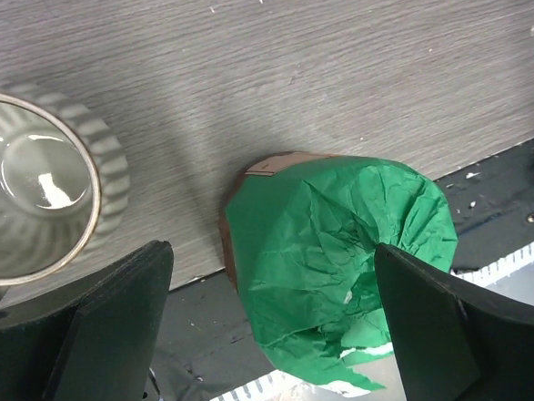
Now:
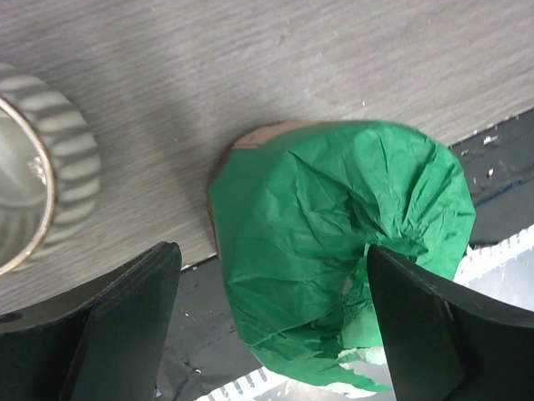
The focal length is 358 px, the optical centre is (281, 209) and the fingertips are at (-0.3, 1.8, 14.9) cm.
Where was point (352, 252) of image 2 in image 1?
[354, 268]
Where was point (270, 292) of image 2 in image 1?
[284, 299]
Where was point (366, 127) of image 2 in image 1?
[368, 164]
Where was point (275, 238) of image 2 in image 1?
[291, 253]
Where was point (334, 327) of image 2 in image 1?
[336, 332]
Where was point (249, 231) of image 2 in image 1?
[269, 245]
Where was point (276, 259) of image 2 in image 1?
[290, 271]
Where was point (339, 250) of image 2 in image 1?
[344, 265]
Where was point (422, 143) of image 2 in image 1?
[414, 178]
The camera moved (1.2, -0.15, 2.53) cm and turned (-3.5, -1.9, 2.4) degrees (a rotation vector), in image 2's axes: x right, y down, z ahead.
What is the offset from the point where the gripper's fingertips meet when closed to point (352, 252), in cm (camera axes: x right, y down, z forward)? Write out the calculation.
Match in image 1: (354, 268)
Lens distortion: small
Corrected for the turn = (354, 268) rotated by (3.5, 1.9, -2.4) degrees = (368, 243)
Shift in x = 368 - 352 = 16 px
Pixels from centre = 368 - 281 = 87 px
Depth = (focal length * move right - pixels from centre * move ahead) / shift = (358 * 1.2 - 87 * 2.53) / 16 = (429.6 - 220.11) / 16 = 209.49 / 16 = 13.1 cm
Right of the camera = (x - centre x) * depth / focal length = (352 - 281) * 13.1 / 358 = 2.6 cm
Down from the camera = (y - centre y) * depth / focal length = (252 - 209) * 13.1 / 358 = 1.6 cm
From the fingertips = (right, down, depth) - fingertips = (2.6, 1.6, 13.1) - (-0.3, 1.8, 14.9) = (2.9, -0.2, -1.8) cm
Between the fingers? maybe
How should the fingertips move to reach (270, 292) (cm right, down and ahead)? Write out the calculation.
Match in image 1: (284, 299)
Lens distortion: small
Corrected for the turn = (284, 299) rotated by (3.5, 1.9, -2.4) degrees = (299, 276)
Shift in x = 299 - 270 = 29 px
Pixels from centre = 299 - 281 = 18 px
Depth = (focal length * move right - pixels from centre * move ahead) / shift = (358 * 1.2 - 18 * 2.53) / 29 = (429.6 - 45.54) / 29 = 384.06 / 29 = 13.2 cm
Right of the camera = (x - centre x) * depth / focal length = (270 - 281) * 13.2 / 358 = -0.4 cm
Down from the camera = (y - centre y) * depth / focal length = (292 - 209) * 13.2 / 358 = 3.1 cm
From the fingertips = (right, down, depth) - fingertips = (-0.4, 3.1, 13.2) - (-0.3, 1.8, 14.9) = (-0.1, 1.3, -1.7) cm
Between the fingers? yes
